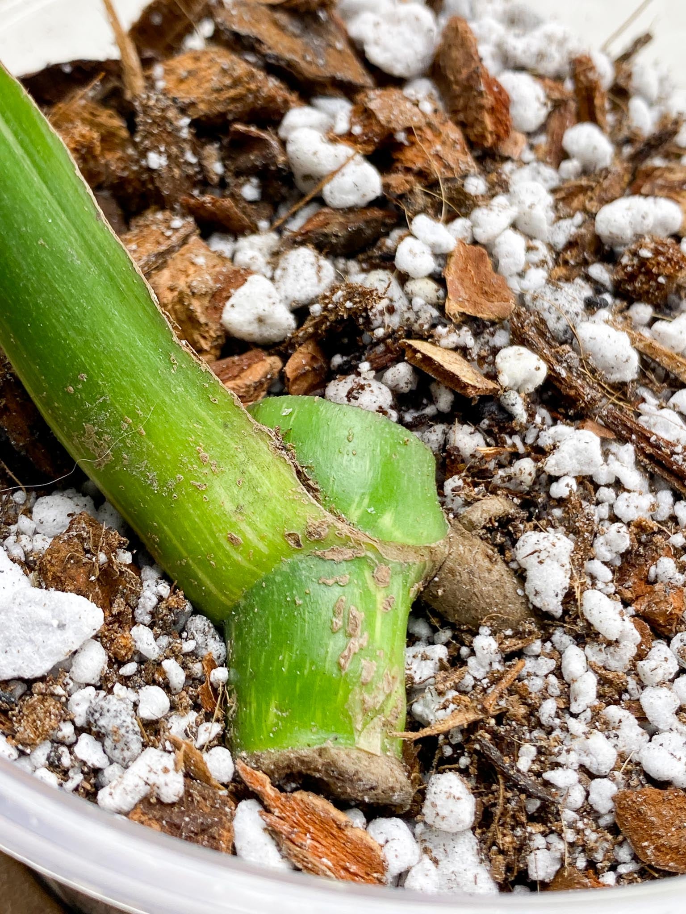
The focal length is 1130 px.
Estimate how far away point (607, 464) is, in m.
0.14
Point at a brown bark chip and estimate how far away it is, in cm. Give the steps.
Pixel: (316, 832)
Edges: (236, 768), (382, 881)
Span in pixels = sqrt((382 - 236)^2 + (881 - 768)^2) = 185 px
Real span: about 1.8 cm
Depth = focal length * real span / span in pixels = 1130 * 1.8 / 185 = 11.0 cm
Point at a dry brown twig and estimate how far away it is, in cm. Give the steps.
Pixel: (471, 710)
Edges: (412, 741), (523, 668)
Span in pixels = sqrt((523 - 412)^2 + (741 - 668)^2) = 133 px
Real span: about 1.4 cm
Depth = focal length * real span / span in pixels = 1130 * 1.4 / 133 = 11.9 cm
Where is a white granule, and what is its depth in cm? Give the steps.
Pixel: (455, 861)
Edges: (419, 824), (489, 894)
Span in pixels = sqrt((489 - 419)^2 + (894 - 824)^2) = 99 px
Real span: about 1.0 cm
Depth = focal length * real span / span in pixels = 1130 * 1.0 / 99 = 11.4 cm
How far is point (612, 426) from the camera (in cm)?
13.6
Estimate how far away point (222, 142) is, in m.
0.15
